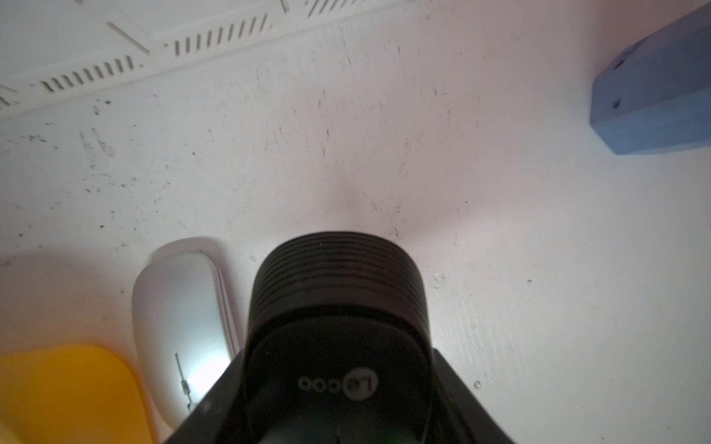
Question: what depth is the surface at (609, 81) at
Give it in metres. Number only.
Answer: 0.141

Question: What's the length of the vector from the surface at (548, 328) to the surface at (86, 327)? Give it in metres. Number only.
Answer: 0.312

Question: What depth would a depth sensor at the camera report for the surface at (548, 328)? Give it in metres. Number only.
Answer: 0.164

Question: How far does the surface at (230, 308) lie from the point of view of this shot? Give it in metres. Number only.
Answer: 0.167

Question: Estimate the distance from the camera to the surface at (86, 327). Give it in metres. Number only.
Answer: 0.171

